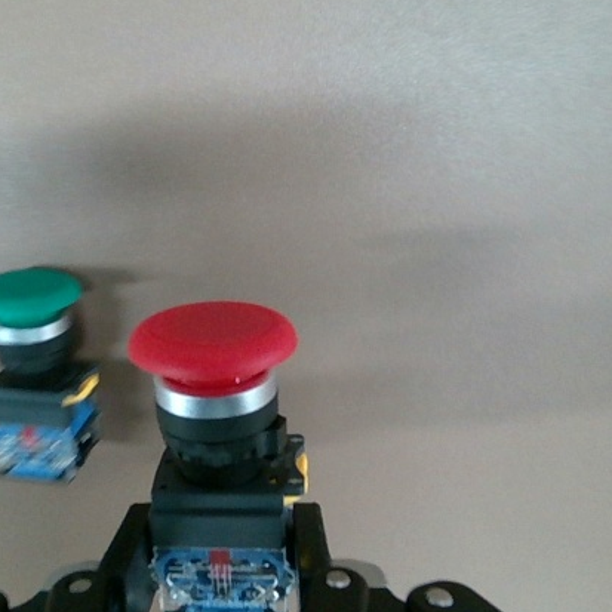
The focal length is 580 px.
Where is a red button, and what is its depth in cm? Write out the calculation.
Position in the image: (209, 347)
Edge pixels: (128, 348), (295, 348)
Size in pixels = 295 - 128 = 167 px
Actual size: about 4.0 cm
Distance from the camera = focal length * actual size / size in pixels = 580 * 4.0 / 167 = 13.9 cm
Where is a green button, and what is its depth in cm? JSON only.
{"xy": [28, 298], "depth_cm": 20.4}
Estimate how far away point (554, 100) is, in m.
0.19
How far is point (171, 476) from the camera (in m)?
0.15
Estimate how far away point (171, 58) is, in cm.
19.7
